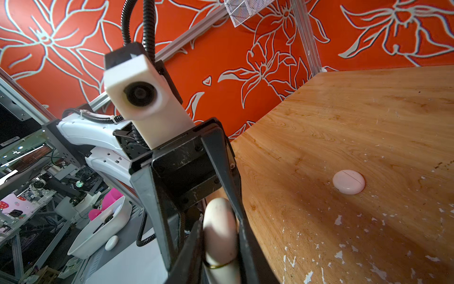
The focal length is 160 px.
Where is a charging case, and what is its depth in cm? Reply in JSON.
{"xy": [220, 221], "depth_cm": 8.1}
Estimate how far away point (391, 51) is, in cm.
51.0
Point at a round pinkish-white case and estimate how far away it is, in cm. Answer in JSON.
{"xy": [349, 181], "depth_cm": 30.6}
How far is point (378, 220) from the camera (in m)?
0.257
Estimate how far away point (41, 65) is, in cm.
51.0
